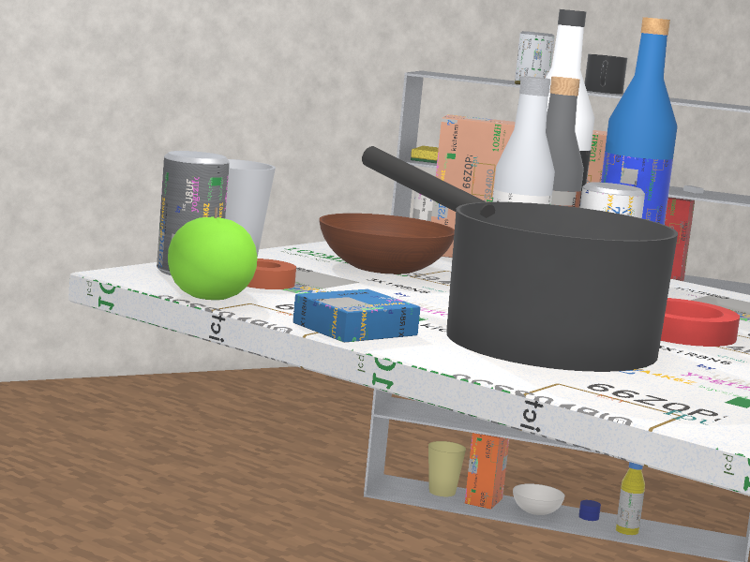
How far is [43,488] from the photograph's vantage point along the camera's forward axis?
3.206 m

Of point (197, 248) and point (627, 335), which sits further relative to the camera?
point (197, 248)

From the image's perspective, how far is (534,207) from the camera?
4.721 feet

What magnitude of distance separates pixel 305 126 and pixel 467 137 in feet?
8.423

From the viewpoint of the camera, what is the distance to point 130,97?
399.1 centimetres

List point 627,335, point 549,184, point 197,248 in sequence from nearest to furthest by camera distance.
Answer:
point 627,335 → point 197,248 → point 549,184

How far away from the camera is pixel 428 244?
1597 mm

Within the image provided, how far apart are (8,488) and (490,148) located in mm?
1815

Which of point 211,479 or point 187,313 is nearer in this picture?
point 187,313

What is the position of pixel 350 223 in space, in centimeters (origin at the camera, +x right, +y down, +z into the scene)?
(-2.9, -6.6, 171.0)

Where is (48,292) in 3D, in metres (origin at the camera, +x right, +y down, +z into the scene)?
(-0.875, 0.031, 3.990)

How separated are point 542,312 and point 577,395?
100 mm

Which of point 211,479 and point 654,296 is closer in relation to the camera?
point 654,296

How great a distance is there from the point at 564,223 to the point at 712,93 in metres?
3.758

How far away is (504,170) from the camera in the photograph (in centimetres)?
150.2

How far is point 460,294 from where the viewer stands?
1320mm

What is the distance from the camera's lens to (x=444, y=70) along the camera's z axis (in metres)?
4.474

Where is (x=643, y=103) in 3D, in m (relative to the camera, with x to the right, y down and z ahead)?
(0.294, -0.194, 1.628)

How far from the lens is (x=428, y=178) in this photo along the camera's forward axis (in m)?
1.461

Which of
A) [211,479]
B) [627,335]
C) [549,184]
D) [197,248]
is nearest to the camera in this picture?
[627,335]

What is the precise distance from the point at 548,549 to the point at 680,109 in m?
2.262

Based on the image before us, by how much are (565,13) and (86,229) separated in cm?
257.4

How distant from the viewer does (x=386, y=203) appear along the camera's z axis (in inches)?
175.98
